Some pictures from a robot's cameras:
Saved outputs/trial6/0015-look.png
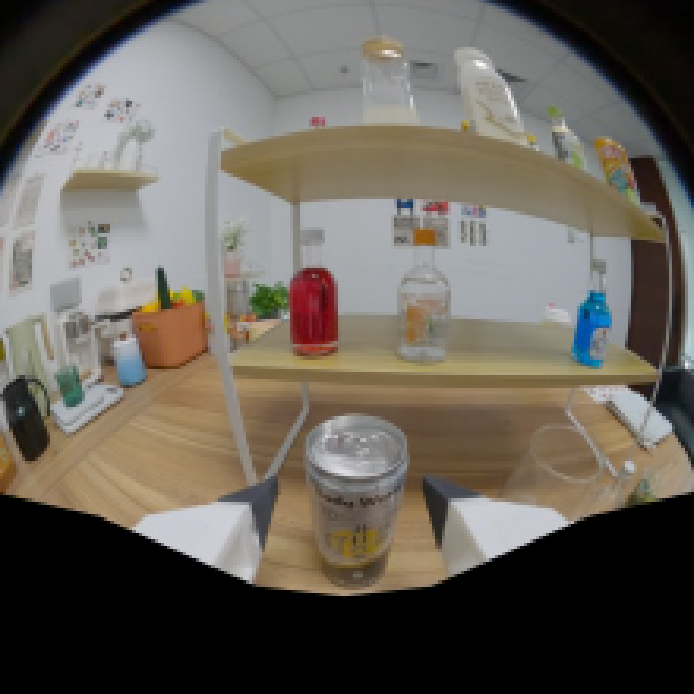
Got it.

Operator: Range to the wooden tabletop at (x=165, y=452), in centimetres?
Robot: 30.4 cm.
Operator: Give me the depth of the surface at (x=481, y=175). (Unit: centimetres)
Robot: 18.4 cm.
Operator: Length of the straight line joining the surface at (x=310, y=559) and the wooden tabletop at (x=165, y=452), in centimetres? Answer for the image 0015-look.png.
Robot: 25.6 cm.
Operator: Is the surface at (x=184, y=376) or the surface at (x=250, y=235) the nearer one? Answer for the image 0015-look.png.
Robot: The surface at (x=184, y=376).
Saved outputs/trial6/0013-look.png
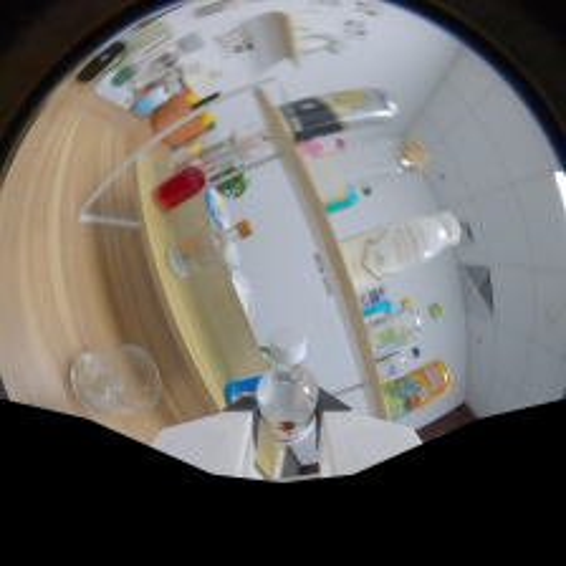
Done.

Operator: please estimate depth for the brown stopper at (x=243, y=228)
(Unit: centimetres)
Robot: 21.6 cm.
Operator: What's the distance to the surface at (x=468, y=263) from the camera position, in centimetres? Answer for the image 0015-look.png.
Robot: 180.0 cm.
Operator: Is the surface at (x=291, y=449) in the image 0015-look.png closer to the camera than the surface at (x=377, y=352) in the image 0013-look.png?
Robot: Nope.
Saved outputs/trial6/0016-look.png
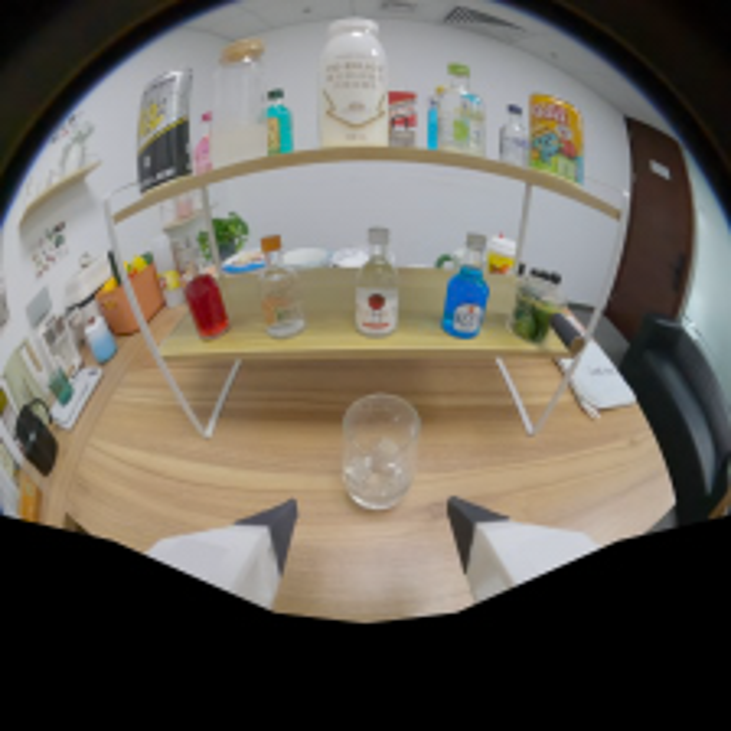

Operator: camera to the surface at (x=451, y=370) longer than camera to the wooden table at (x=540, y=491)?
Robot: Yep.
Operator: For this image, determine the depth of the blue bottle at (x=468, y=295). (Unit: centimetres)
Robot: 23.4 cm.
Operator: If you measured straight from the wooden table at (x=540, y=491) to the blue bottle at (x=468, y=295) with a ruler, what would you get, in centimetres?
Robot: 26.7 cm.
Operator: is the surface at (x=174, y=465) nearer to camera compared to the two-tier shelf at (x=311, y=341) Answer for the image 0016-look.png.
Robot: Nope.
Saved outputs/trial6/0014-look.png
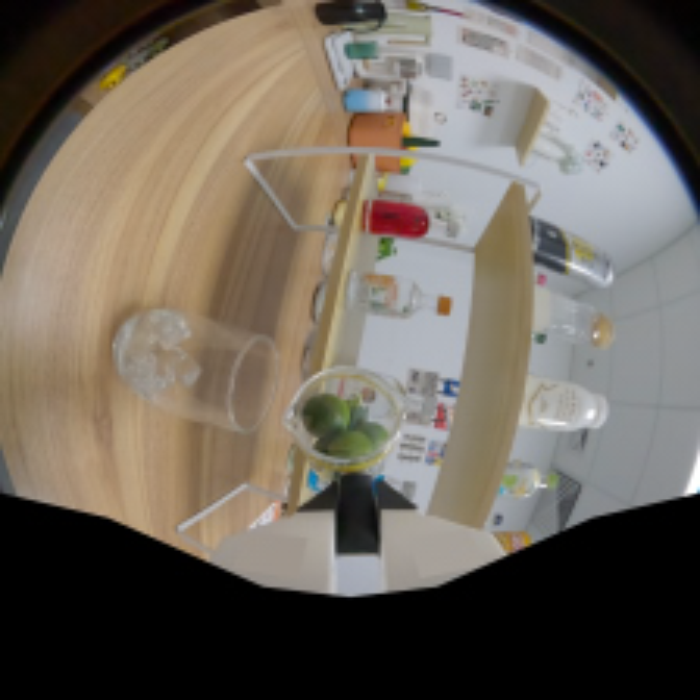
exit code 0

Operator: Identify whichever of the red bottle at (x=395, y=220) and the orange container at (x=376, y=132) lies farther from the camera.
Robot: The orange container.
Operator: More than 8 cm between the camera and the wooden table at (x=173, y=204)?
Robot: Yep.
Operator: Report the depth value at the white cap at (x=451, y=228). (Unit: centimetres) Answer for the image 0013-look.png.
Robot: 18.0 cm.
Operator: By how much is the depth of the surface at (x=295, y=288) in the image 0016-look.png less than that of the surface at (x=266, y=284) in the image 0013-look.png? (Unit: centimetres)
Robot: 182.4 cm.
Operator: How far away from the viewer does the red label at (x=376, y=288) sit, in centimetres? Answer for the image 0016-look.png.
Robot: 23.1 cm.
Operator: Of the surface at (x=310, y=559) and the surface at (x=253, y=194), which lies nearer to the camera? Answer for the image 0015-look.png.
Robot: The surface at (x=310, y=559).
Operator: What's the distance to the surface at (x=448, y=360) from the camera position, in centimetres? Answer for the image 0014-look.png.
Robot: 196.6 cm.
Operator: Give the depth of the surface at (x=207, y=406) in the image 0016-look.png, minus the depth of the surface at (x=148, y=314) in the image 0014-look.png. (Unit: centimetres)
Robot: 24.9 cm.
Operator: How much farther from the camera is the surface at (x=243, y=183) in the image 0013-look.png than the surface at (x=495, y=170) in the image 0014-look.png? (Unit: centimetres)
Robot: 113.2 cm.
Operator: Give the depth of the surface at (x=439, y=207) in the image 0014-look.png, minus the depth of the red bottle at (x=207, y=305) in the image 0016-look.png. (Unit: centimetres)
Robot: 106.8 cm.
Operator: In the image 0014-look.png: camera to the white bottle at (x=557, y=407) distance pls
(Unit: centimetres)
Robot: 19.7 cm.
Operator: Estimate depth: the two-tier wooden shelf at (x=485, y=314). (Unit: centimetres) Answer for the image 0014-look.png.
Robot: 30.8 cm.
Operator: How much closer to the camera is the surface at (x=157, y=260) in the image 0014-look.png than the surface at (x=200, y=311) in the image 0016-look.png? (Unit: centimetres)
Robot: 5.7 cm.
